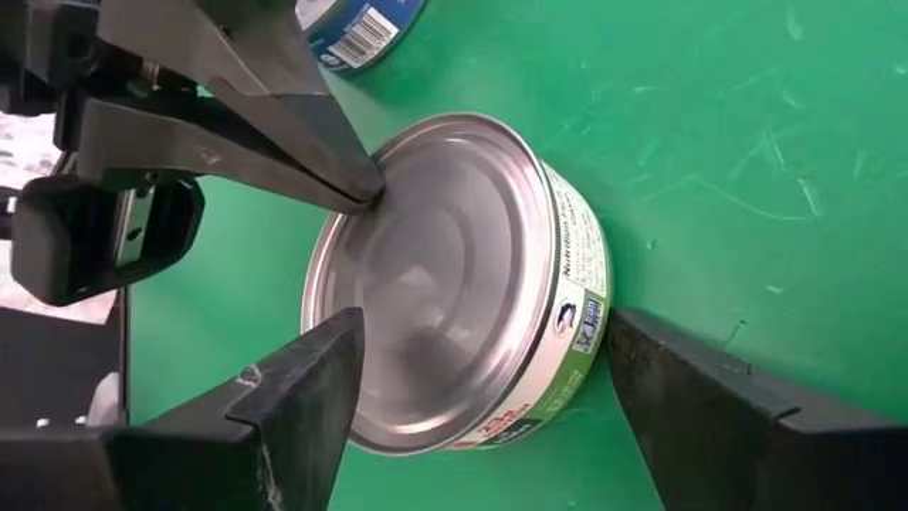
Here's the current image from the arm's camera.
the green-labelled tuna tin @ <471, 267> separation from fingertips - 0.016 m.
